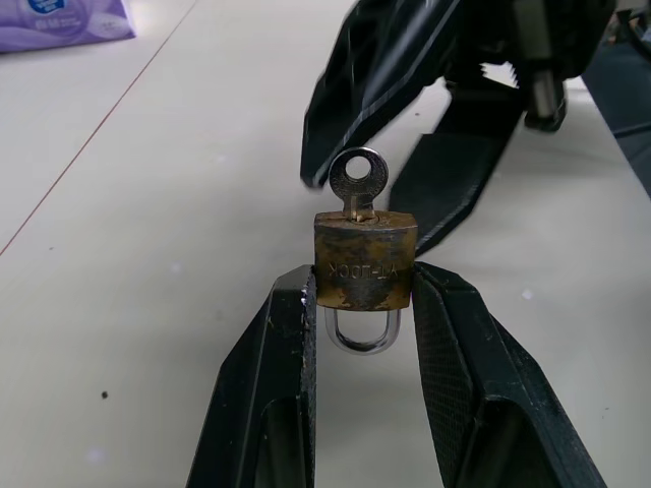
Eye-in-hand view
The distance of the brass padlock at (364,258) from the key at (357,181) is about 0.7 inches.
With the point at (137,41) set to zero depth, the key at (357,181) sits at -10.8 inches.
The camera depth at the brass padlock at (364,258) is 3.7 inches.
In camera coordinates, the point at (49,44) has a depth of 13.4 inches.
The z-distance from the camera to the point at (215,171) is 10.0 inches.
